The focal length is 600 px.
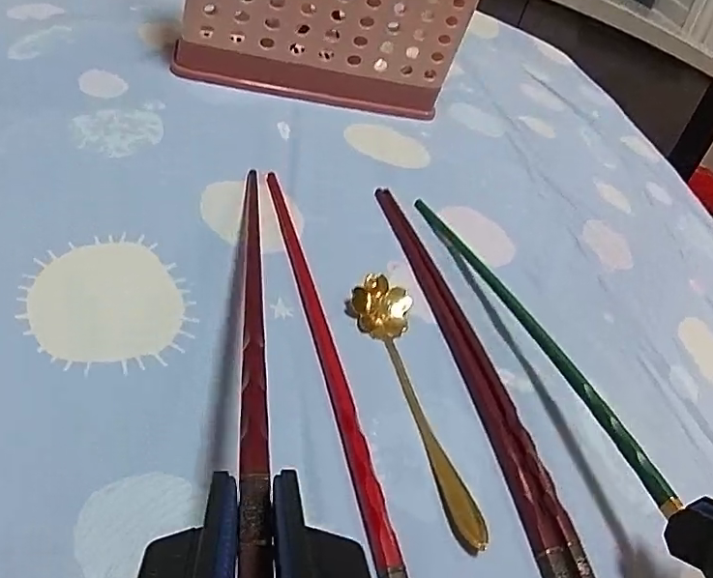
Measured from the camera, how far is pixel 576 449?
23.4 cm

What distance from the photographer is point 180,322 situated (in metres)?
0.214

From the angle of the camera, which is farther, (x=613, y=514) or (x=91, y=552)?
(x=613, y=514)

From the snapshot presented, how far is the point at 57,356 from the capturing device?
185 mm

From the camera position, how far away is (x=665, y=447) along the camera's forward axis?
9.99 inches

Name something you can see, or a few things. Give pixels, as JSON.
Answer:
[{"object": "dark red chopstick", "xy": [252, 371]}]

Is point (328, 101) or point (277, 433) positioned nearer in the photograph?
point (277, 433)

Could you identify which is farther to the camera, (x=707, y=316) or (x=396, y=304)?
(x=707, y=316)

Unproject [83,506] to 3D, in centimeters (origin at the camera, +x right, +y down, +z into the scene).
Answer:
(-7.9, 6.4, 15.3)

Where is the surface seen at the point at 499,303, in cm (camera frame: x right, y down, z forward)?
(7.0, 0.6, 28.3)

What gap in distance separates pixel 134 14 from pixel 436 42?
0.742ft

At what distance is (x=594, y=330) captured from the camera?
296mm

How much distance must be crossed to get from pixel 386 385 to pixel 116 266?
0.379 feet

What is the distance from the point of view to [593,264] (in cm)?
34.1

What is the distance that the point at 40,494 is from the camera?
5.92 inches

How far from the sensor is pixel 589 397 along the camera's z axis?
0.768 ft

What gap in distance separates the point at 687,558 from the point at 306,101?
32.5 centimetres

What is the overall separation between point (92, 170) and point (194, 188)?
0.050m
